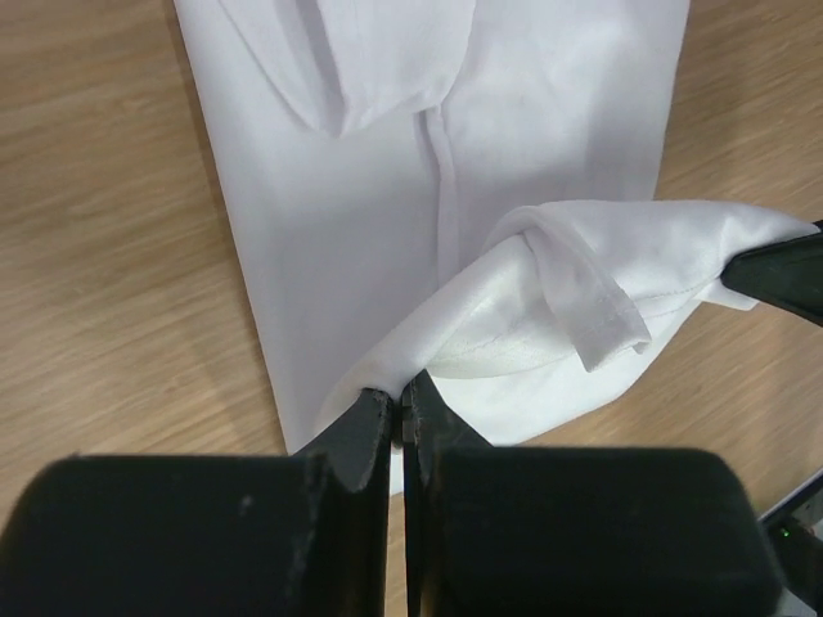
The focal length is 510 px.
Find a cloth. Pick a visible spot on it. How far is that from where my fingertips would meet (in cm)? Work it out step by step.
Where the fingertips would meet: pixel (401, 373), depth ~ 14.9 cm
Cloth: pixel (383, 134), depth ~ 18.3 cm
Ahead = object depth - fingertip depth = 18.3 - 14.9 = 3.4 cm
Right of the fingertips ~ -0.7 cm
Down from the fingertips ~ -8.2 cm
Distance = sqrt(ahead**2 + right**2 + down**2) = sqrt(3.4**2 + (-0.7)**2 + (-8.2)**2) = 8.9 cm
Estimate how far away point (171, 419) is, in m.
0.191
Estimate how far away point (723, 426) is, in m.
0.399
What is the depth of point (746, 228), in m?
0.181
